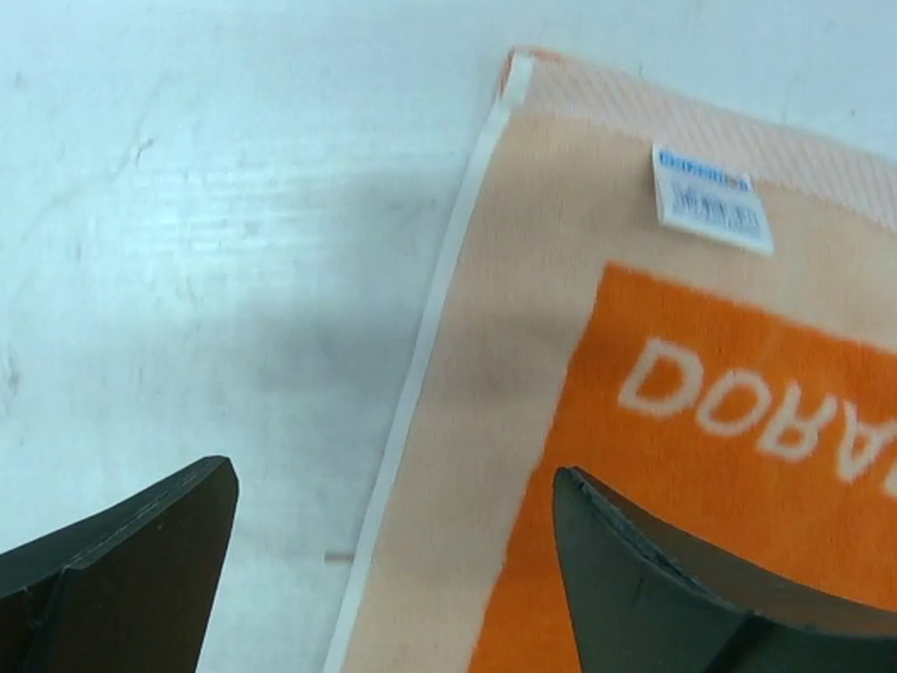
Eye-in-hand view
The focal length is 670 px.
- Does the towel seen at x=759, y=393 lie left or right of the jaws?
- Right
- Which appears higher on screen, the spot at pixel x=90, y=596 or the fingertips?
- The fingertips
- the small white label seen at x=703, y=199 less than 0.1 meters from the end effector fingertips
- No
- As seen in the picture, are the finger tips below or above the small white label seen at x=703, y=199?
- Below
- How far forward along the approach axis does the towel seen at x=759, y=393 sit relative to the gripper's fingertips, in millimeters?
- 69 millimeters
